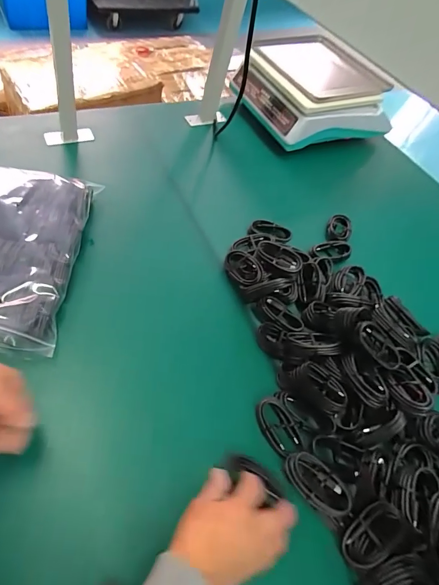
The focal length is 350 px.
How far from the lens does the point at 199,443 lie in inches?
19.87

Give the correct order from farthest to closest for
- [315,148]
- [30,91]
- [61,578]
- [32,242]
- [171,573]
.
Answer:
1. [30,91]
2. [315,148]
3. [32,242]
4. [61,578]
5. [171,573]

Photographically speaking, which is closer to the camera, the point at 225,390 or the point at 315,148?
the point at 225,390

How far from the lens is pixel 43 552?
0.398 m

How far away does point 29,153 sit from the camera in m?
0.677

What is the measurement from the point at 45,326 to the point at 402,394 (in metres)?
0.460

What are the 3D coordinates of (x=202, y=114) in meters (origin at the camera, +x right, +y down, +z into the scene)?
(-0.050, -0.451, 0.875)

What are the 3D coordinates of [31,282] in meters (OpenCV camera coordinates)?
(-0.263, -0.014, 0.450)

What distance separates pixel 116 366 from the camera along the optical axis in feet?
1.878

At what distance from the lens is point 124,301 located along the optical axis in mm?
608

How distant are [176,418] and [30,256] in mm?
321

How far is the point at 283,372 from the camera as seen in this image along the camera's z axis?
1.717 ft

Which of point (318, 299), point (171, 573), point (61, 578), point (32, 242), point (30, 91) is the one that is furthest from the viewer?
point (30, 91)

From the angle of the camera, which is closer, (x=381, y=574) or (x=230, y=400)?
(x=381, y=574)

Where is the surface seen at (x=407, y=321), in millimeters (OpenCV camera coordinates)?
(283, 42, 624)

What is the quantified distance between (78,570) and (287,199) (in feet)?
2.484

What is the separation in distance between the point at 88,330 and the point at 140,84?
123.5 centimetres

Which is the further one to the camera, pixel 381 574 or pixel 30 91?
pixel 30 91

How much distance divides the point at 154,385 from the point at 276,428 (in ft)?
0.630

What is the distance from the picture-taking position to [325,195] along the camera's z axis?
0.870 metres

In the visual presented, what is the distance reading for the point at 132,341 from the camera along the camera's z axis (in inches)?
23.33

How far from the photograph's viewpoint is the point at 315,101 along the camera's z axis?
773mm

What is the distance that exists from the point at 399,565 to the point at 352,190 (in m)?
0.716
